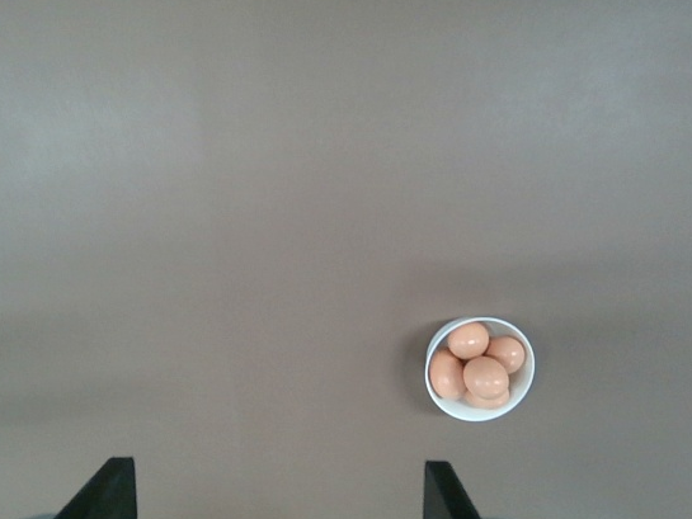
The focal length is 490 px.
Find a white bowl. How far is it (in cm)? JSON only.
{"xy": [498, 328], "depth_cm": 54.4}
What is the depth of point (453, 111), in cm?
50.8
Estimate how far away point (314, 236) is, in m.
0.54
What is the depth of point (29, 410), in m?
0.58
